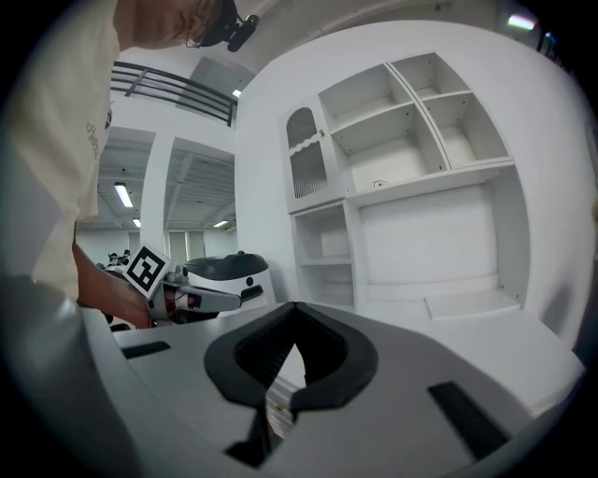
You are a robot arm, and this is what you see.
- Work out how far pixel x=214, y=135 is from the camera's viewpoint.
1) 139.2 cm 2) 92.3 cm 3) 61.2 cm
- 1) 139.2 cm
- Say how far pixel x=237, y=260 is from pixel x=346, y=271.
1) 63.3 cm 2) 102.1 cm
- 1) 63.3 cm
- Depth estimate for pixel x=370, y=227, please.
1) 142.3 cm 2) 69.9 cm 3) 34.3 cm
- 2) 69.9 cm
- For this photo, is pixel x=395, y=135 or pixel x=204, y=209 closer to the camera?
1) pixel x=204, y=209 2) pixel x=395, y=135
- 2) pixel x=395, y=135
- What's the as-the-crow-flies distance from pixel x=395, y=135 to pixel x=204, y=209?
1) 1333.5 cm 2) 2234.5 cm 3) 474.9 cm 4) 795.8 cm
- 3) 474.9 cm
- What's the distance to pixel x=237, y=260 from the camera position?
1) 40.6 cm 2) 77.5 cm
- 2) 77.5 cm
